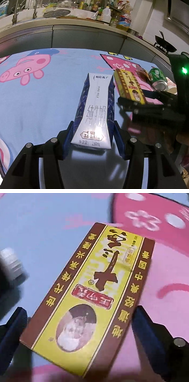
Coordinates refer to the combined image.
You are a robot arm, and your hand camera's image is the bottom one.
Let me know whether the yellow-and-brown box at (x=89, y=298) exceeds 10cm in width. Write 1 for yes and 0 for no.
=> 0
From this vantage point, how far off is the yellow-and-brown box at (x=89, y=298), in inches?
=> 4.3
